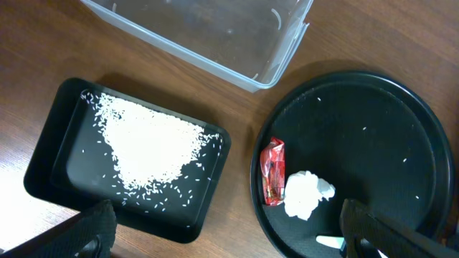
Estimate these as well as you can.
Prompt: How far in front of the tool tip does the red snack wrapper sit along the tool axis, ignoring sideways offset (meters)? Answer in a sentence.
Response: In the pointing direction, the distance still to close between the jaws and the red snack wrapper is 0.253 meters.

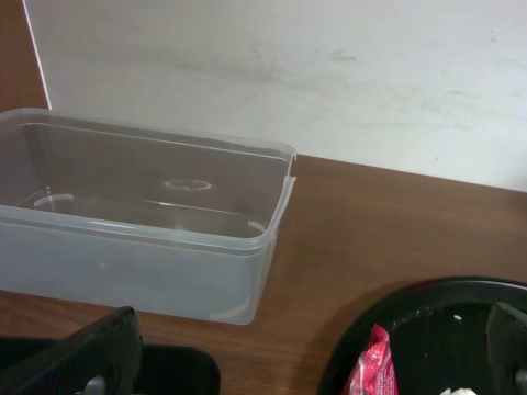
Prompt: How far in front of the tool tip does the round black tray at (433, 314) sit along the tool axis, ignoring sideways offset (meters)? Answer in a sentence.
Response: In the pointing direction, the distance still to close between the jaws and the round black tray at (433, 314) is 0.180 meters.

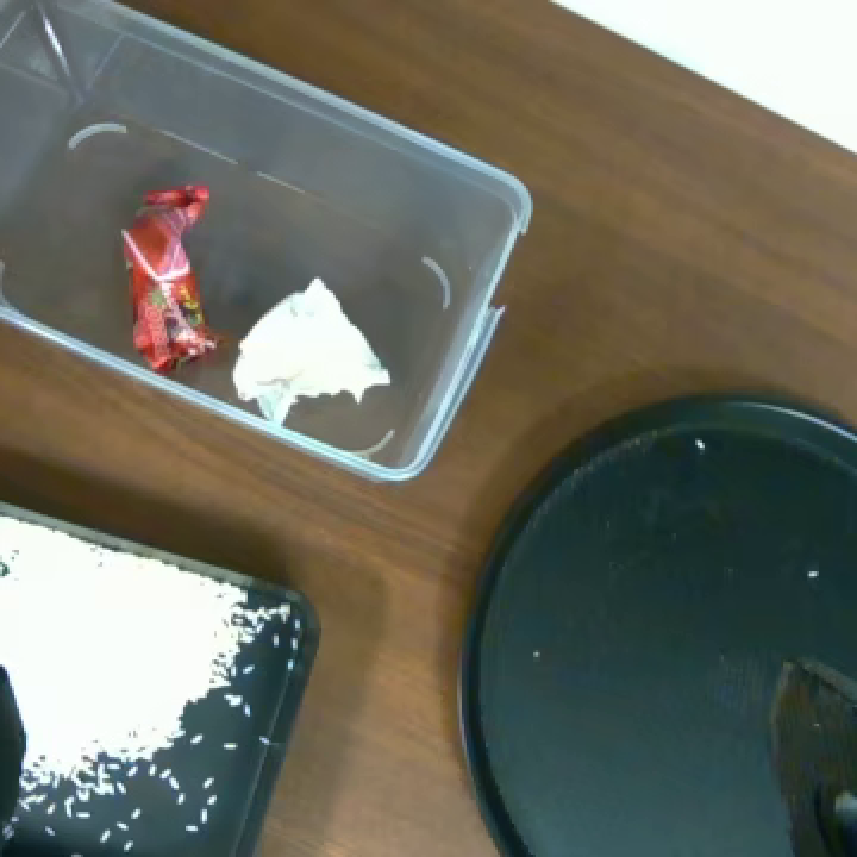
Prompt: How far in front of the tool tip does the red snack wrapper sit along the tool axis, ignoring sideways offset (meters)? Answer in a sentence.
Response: In the pointing direction, the distance still to close between the jaws and the red snack wrapper is 0.369 meters.

